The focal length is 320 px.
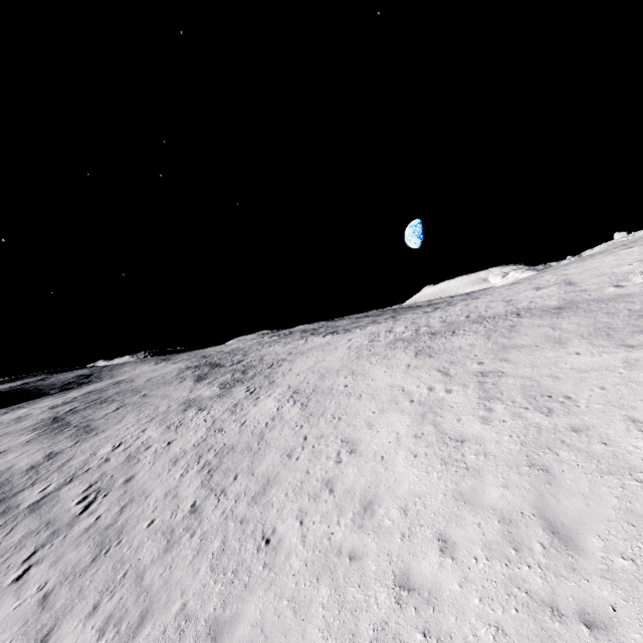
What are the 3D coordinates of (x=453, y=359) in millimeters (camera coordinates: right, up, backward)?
(6212, -1772, -15117)

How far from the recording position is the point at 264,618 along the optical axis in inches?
257

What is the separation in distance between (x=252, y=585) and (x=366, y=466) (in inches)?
164

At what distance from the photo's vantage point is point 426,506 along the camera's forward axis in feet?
24.3

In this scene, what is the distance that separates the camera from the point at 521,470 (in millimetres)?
7242

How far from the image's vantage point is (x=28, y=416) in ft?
127

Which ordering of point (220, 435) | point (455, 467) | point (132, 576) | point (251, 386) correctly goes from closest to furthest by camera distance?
1. point (455, 467)
2. point (132, 576)
3. point (220, 435)
4. point (251, 386)

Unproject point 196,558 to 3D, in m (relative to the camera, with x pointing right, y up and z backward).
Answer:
(-3.49, -6.59, -8.96)

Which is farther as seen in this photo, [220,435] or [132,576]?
[220,435]

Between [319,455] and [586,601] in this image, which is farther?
[319,455]

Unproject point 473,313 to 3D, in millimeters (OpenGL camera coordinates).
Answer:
(10571, 523, -22328)

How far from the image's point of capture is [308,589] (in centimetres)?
675

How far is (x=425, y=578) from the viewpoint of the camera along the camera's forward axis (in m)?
5.94

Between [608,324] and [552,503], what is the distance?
876 centimetres

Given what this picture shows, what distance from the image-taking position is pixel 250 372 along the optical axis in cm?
3222

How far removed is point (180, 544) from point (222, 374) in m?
27.0

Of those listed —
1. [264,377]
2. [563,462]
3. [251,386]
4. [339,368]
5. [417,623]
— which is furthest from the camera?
[264,377]

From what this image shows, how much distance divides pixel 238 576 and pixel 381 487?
410cm

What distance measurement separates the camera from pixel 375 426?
12000 millimetres

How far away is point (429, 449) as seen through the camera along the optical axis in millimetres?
9375

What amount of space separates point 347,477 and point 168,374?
45.4 m

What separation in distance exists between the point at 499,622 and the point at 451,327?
17750mm

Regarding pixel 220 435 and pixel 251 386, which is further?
pixel 251 386
